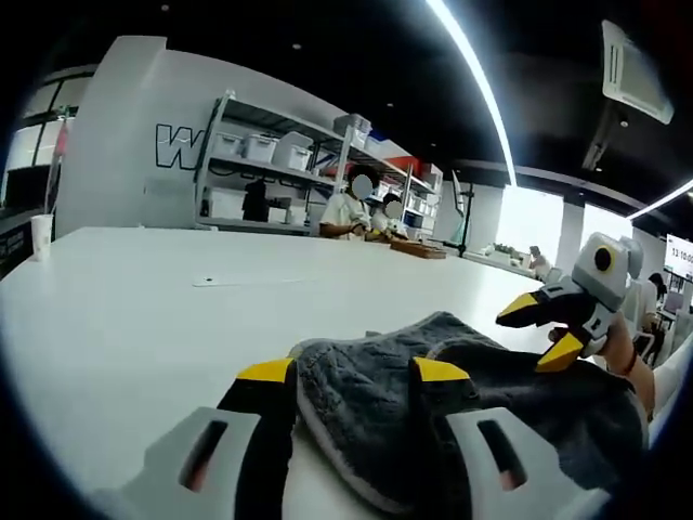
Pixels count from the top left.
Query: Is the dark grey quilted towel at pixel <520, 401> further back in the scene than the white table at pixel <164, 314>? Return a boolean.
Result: false
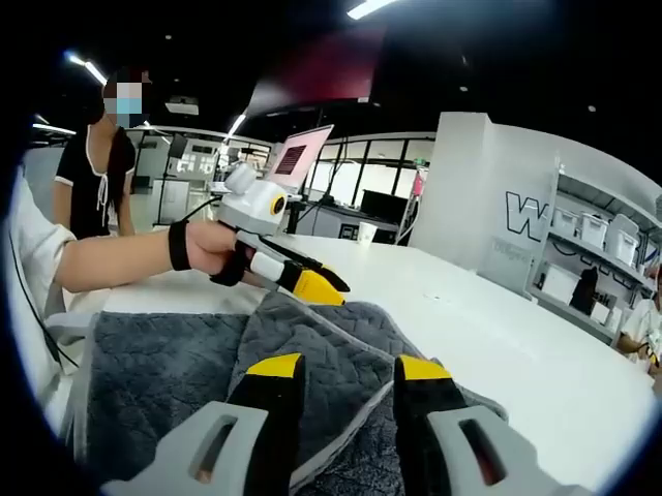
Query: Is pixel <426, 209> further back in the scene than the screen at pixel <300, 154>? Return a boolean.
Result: true
